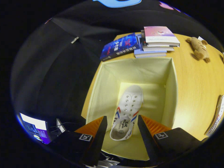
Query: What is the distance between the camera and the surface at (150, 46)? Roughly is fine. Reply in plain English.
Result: 28 centimeters, roughly.
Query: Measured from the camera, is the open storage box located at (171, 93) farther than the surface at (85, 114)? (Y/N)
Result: N
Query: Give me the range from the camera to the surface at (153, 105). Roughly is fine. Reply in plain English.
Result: 24 centimeters, roughly.
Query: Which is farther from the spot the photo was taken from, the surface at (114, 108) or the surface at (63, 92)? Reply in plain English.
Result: The surface at (63, 92) is more distant.
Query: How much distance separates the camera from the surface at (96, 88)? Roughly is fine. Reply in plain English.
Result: Approximately 21 centimeters.
